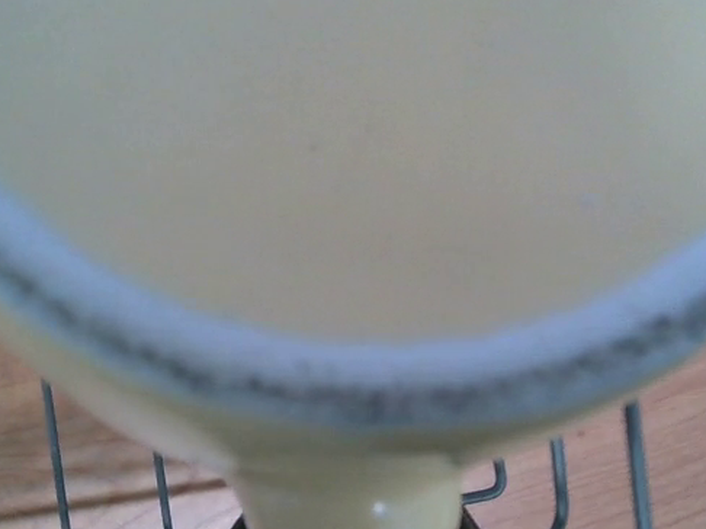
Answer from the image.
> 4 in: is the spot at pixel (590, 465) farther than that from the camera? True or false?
true
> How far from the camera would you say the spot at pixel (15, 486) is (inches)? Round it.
roughly 7 in
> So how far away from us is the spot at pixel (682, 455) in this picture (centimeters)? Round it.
roughly 21 cm
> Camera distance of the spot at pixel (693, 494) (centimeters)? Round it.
roughly 21 cm
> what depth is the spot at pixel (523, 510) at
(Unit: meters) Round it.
roughly 0.20 m
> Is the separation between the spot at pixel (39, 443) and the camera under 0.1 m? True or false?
false
